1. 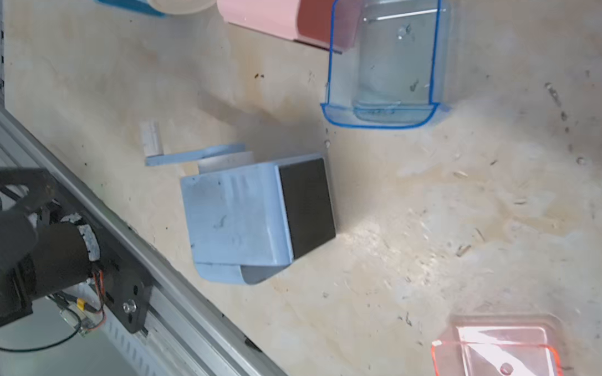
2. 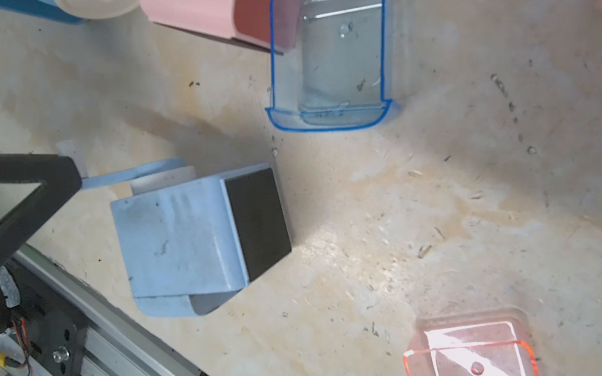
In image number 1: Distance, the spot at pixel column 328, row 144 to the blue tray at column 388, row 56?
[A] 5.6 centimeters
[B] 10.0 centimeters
A
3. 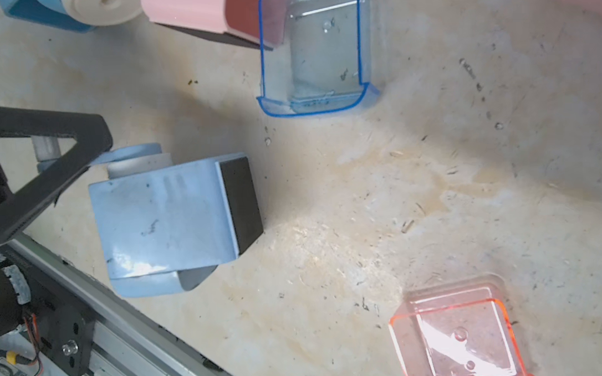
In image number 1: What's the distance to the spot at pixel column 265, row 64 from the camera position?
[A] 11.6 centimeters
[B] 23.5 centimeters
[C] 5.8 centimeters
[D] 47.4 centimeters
B
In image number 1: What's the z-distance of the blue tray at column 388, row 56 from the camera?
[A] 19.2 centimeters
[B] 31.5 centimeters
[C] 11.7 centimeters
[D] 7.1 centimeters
A
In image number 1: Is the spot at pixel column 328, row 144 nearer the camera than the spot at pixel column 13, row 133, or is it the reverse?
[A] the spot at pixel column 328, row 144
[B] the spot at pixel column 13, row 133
A
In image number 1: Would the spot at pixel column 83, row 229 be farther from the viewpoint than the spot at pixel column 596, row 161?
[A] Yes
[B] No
A
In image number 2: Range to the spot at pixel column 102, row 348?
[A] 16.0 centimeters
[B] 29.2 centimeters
B
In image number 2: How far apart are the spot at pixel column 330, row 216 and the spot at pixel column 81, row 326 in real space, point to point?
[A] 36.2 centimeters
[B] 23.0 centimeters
B
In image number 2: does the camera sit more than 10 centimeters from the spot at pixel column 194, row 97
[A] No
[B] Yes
B
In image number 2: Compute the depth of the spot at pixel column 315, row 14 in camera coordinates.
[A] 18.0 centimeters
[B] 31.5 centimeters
A
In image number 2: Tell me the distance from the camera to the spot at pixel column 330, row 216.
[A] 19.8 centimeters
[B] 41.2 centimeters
A
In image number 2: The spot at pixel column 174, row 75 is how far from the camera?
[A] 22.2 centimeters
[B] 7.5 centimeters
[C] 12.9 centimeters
A
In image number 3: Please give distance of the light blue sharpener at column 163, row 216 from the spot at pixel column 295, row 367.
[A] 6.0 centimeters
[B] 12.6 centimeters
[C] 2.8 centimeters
B
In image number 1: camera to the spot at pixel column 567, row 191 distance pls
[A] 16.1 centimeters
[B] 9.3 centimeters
A
